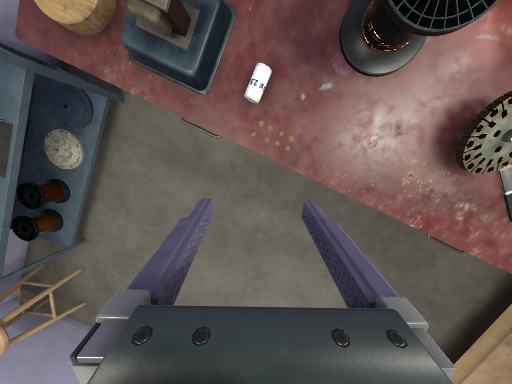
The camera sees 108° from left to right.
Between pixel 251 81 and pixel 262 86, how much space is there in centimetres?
2.4

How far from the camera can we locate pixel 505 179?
1.303 feet

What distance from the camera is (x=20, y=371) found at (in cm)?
119.8

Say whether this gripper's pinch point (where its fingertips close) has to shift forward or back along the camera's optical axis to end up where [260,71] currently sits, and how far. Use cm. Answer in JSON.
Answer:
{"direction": "forward", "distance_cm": 19.4}

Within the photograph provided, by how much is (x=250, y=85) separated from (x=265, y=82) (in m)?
0.031

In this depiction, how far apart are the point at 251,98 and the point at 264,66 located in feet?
0.204

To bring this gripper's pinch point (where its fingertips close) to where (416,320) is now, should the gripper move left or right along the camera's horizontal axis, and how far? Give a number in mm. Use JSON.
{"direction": "right", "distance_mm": 53}

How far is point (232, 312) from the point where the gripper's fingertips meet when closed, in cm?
11.5

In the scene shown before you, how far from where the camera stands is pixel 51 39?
1.334 ft

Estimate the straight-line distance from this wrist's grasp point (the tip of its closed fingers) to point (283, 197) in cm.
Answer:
106.6

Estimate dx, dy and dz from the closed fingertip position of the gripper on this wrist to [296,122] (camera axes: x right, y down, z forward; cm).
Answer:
(8.7, -16.8, 24.0)

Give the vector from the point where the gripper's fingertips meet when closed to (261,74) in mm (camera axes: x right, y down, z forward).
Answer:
(9, -245, 195)

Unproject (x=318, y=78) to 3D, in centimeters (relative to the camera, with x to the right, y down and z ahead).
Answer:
(13.1, -23.7, 38.7)

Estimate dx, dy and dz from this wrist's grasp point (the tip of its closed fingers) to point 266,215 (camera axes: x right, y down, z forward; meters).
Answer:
(0.069, 0.144, 1.084)

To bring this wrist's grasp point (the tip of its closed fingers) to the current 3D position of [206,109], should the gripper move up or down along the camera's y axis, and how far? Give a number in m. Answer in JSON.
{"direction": "up", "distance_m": 0.200}

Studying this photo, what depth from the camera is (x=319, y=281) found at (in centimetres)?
132.6

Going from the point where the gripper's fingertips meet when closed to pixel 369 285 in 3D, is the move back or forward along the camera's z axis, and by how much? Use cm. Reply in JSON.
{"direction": "back", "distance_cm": 8.9}

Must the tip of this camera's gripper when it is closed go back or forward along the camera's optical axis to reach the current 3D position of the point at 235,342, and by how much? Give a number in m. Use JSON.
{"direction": "back", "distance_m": 0.120}

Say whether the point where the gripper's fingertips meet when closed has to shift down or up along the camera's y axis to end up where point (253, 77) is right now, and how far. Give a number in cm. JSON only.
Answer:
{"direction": "up", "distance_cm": 24.2}

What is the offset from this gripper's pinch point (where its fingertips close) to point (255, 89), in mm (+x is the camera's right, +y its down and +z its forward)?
(-3, -219, 202)
